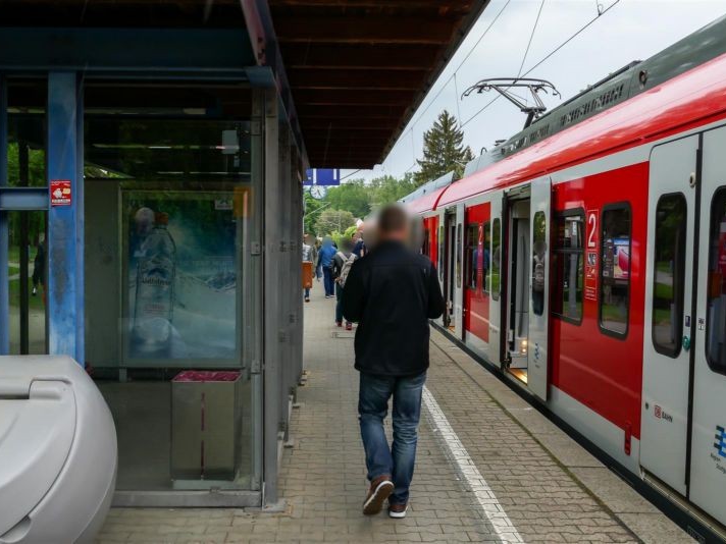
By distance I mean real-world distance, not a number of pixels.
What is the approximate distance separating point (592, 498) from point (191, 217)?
4.33 meters

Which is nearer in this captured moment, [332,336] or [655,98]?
[655,98]

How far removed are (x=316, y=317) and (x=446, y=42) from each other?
484 inches

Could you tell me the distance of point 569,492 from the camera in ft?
16.6

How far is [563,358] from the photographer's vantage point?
265 inches

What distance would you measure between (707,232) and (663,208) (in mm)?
638

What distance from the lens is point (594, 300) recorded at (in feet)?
19.4

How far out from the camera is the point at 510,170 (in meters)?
9.16

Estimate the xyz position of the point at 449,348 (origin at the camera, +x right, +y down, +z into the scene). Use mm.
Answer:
(1427, 1275, 12061)

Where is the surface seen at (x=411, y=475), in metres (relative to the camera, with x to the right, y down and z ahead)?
(0.30, 1.27, 4.55)

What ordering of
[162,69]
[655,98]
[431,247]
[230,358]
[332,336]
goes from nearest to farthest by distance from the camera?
[162,69], [655,98], [230,358], [332,336], [431,247]

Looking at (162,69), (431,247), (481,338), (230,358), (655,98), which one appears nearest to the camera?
(162,69)

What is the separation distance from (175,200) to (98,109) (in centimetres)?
156

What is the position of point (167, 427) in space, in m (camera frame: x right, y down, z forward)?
(-1.71, 1.36, 6.39)

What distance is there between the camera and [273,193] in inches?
182

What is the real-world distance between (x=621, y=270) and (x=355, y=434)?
276 cm

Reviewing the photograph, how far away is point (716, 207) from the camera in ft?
13.2

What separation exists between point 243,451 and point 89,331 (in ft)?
12.4

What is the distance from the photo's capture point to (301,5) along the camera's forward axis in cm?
423

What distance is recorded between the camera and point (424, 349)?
446 centimetres

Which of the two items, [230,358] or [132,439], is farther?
[230,358]

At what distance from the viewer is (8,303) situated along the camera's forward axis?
170 inches
